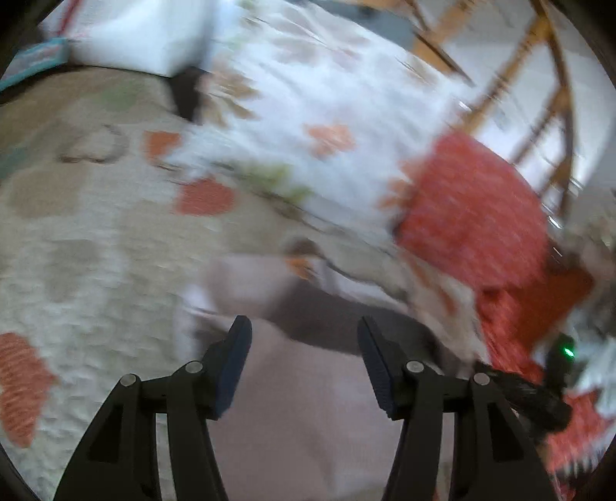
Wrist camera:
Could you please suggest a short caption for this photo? Robot gripper above a garment on a bed
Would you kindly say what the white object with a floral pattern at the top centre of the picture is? A floral pillow
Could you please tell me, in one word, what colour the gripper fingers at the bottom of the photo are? Black
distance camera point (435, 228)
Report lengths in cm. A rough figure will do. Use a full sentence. Looking through the camera, point (435, 228) is about 52 cm away.
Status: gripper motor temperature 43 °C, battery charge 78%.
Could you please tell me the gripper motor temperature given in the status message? 43 °C
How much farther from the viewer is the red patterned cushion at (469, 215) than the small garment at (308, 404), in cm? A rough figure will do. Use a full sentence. The depth of the red patterned cushion at (469, 215) minus the depth of the small garment at (308, 404) comes out to 28 cm.
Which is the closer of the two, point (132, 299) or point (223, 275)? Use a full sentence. The nearer to the camera, of point (132, 299) and point (223, 275), is point (132, 299).
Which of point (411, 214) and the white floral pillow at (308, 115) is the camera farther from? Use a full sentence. Of point (411, 214) and the white floral pillow at (308, 115), the more remote from the camera is point (411, 214).
